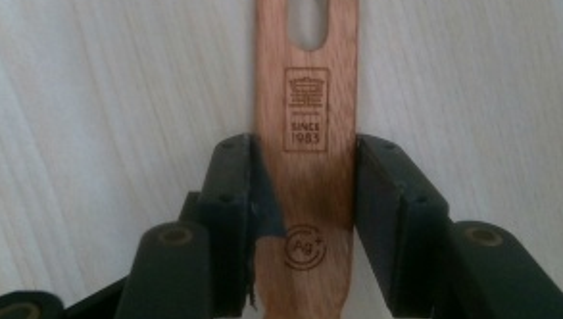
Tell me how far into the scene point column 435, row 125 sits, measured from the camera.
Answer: 11.8 cm.
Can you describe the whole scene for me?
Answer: A flat strip of brown wood, with a slot near the top of the view and dark printed or burned markings, runs down the middle of the picture. Dark gripper fingers sit on its left and right sides. The background is a light surface with a faint wood grain.
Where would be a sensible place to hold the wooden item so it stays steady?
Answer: Across its two long side edges.
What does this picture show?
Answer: A dark two-fingered gripper is positioned around a flat piece of brown wood with markings on it, over a pale wood-grain surface.
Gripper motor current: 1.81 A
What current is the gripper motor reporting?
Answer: The gripper motor is reporting 1.81 A.
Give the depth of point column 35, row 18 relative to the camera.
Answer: 10.6 cm.
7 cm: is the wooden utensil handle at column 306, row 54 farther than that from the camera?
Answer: Yes.
